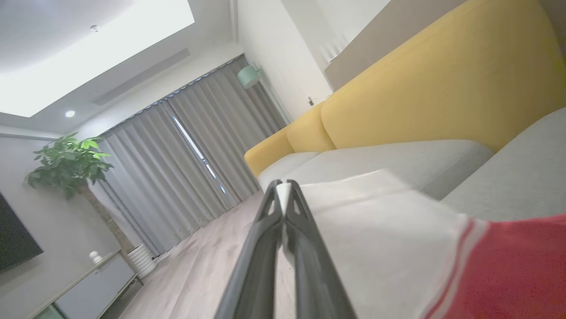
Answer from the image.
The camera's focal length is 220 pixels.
Input: depth from camera for the spot at pixel (175, 130)
[metres] Roughly is fine.
Output: It's roughly 3.4 m from the lens.
Input: Roughly how far is the spot at pixel (148, 239) from the spot at pixel (140, 47) in the actual scene, in metres? Roughly is fine.
Output: About 2.7 m apart.
Input: The spot at pixel (80, 269) — depth, in metres? Roughly is fine.
Output: The depth is 2.1 m.
Input: Looking at this photo, is the spot at pixel (148, 239) farther from the camera than the spot at pixel (486, 37)? Write 1 for yes and 0 for no.
Output: 1
Input: How far is the spot at pixel (80, 269) away from the spot at pixel (508, 196), in metres? Roughly is fine.
Output: 3.2 m or so.
Input: Compare the spot at pixel (508, 196) with the spot at pixel (263, 34): which one is closer to the camera?
Output: The spot at pixel (508, 196) sits closer.
